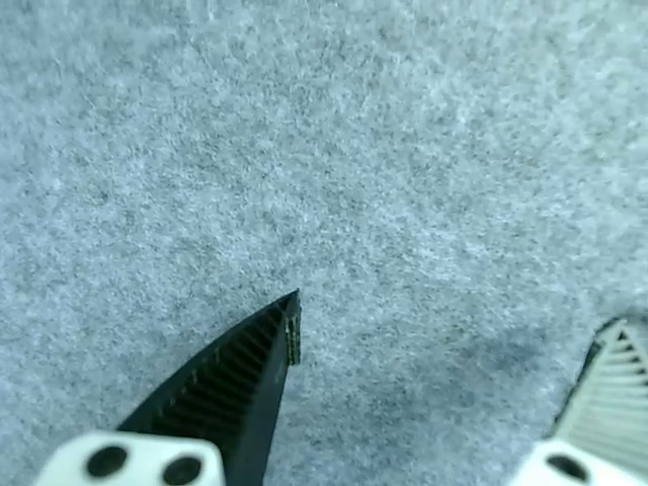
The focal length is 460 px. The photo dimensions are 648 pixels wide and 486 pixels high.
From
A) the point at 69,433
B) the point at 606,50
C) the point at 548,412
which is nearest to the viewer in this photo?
the point at 606,50

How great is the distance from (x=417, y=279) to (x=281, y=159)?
5.2 cm

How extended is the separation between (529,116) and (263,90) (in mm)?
70

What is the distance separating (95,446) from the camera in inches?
2.89

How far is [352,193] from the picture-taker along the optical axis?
5.06 inches

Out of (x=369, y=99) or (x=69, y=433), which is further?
(x=69, y=433)

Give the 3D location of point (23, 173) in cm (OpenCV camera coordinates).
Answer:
(-9.1, -2.1, 13.9)

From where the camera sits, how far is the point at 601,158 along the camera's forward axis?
119 mm

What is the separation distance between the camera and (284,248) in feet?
0.441

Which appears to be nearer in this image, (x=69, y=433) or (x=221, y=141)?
(x=221, y=141)

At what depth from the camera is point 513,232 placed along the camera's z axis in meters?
0.126

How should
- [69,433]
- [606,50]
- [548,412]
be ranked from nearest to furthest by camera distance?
[606,50] < [548,412] < [69,433]

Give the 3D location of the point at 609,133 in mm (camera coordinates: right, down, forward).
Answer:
(73, -28, 117)

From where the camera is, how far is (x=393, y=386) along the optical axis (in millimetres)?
140

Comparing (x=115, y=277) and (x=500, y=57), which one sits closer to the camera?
(x=500, y=57)

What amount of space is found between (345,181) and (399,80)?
30mm

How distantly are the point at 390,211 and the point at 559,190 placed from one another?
0.045 metres

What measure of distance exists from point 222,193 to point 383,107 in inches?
2.03

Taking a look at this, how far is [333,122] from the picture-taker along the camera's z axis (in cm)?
12.5

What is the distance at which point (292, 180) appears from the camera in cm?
13.0

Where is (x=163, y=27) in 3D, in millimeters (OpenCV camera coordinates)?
(-44, -59, 125)

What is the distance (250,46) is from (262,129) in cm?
2.2

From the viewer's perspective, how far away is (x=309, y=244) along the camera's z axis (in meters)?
0.133
